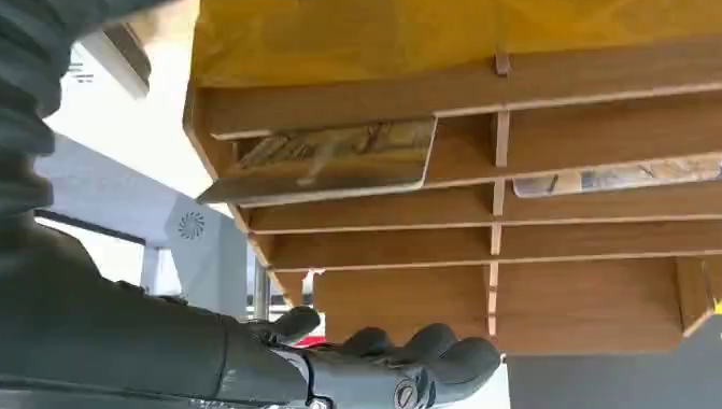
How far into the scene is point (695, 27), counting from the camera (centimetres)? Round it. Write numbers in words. Thirteen centimetres.
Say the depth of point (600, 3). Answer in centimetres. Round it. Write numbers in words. Fourteen centimetres.
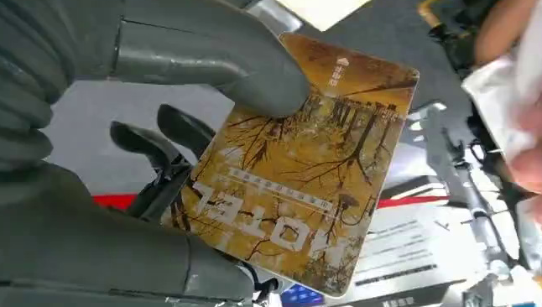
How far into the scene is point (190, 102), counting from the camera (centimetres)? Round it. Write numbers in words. Two hundred thirteen centimetres.
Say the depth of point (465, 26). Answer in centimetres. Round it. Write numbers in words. One hundred ninety-two centimetres.
